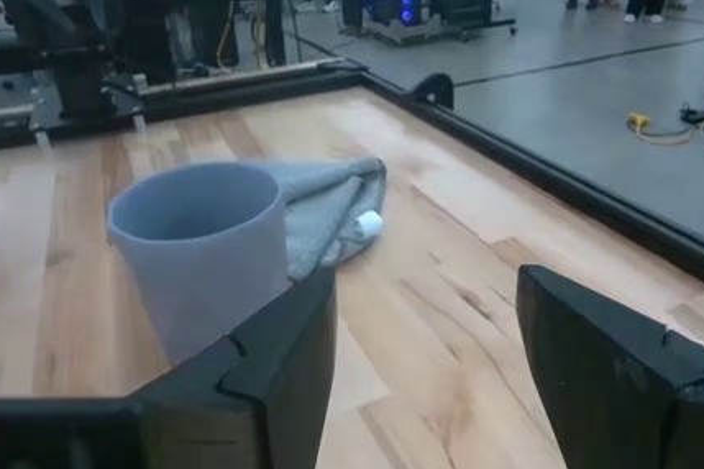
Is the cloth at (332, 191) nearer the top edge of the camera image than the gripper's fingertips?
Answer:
Yes.
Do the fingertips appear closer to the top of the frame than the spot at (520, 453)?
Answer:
Yes.
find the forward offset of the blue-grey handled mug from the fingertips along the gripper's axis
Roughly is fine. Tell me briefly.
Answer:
20 centimetres forward.
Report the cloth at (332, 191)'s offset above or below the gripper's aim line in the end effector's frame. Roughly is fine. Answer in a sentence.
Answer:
The gripper should go 10 centimetres down.
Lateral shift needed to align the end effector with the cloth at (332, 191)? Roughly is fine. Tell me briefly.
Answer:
About 5 centimetres to the left, I think.
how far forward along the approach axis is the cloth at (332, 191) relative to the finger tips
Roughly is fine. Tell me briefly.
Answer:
About 34 centimetres, forward only.
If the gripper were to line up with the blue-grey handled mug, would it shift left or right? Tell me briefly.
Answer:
Left, judging by the image.
